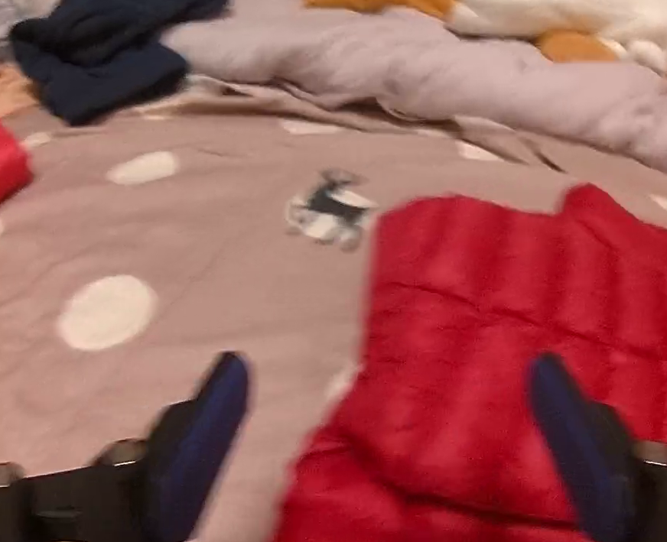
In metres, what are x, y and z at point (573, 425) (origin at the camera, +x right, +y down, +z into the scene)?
(0.047, 0.032, 0.083)

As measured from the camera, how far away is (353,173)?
0.43 metres

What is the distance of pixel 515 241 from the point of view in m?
0.24

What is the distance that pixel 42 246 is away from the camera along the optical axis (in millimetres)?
347

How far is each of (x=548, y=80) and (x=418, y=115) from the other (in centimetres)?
15.1

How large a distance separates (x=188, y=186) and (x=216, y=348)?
0.629 feet

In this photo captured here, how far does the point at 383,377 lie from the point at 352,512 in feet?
0.21

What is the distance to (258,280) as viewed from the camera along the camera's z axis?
327 millimetres

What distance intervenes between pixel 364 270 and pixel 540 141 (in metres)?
0.26

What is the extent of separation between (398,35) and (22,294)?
0.50 meters

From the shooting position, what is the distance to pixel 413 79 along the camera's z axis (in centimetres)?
48.3

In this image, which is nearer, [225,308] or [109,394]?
[109,394]

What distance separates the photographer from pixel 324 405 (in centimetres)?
25.2

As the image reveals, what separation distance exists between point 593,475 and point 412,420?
126 mm

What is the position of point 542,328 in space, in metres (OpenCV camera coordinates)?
(0.099, 0.029, 0.209)

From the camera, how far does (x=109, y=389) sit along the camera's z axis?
9.95 inches

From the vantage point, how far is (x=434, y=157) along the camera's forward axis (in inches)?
17.68

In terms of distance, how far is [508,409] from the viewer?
7.44 inches

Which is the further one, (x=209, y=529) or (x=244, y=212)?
(x=244, y=212)

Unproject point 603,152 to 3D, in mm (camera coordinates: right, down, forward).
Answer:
(293, -127, 443)

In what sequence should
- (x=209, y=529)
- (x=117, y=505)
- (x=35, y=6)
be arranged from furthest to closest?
1. (x=35, y=6)
2. (x=209, y=529)
3. (x=117, y=505)

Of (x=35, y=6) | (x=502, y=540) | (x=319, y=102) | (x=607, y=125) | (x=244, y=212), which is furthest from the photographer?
(x=35, y=6)
